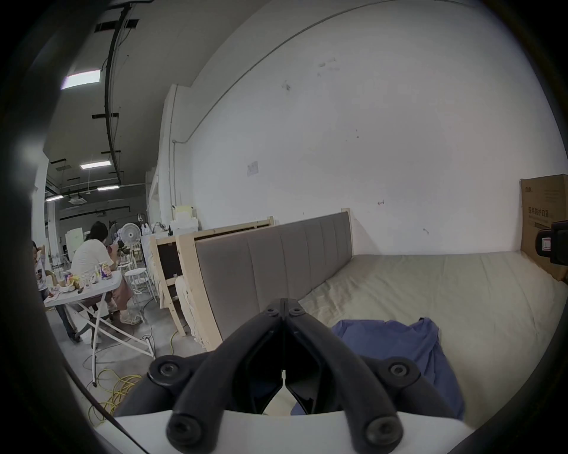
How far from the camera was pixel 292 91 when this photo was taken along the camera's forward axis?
3.805 ft

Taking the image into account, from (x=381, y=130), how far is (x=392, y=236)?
77.2 centimetres

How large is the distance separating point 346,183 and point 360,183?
103mm

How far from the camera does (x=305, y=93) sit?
44.18 inches

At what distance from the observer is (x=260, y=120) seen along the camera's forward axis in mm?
1325

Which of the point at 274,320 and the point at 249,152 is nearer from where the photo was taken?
the point at 274,320

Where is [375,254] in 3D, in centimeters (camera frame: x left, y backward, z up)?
(-66.3, -110.2, -19.8)

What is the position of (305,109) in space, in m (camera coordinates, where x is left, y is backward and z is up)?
(-0.174, -1.147, 0.961)

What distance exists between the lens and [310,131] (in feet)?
3.822

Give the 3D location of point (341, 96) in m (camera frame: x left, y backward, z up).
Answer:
(-0.450, -1.016, 1.034)

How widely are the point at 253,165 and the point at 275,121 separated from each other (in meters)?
0.440

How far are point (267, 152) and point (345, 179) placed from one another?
0.686 meters

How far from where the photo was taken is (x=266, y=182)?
4.528 feet

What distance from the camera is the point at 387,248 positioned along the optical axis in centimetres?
105.6

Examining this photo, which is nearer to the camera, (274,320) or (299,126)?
(274,320)

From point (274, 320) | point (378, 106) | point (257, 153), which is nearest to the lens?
point (274, 320)

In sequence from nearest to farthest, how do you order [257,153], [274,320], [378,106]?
[274,320] → [378,106] → [257,153]

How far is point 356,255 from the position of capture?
1.179 meters

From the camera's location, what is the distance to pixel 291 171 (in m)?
1.277

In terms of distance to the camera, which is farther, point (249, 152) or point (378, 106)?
point (249, 152)

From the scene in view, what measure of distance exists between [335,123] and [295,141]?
13.78 inches

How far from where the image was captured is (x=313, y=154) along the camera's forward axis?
1185mm

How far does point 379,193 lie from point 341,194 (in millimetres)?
273
